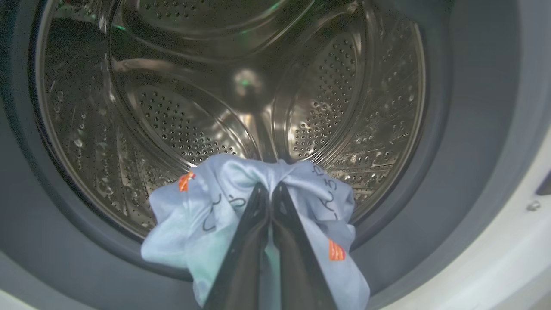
[INFO] distance from camera to the spot at (493,192): 113 mm
[INFO] the spot at (413,257) distance from lens: 153 mm
[INFO] the spot at (454,189) distance from viewpoint: 135 mm
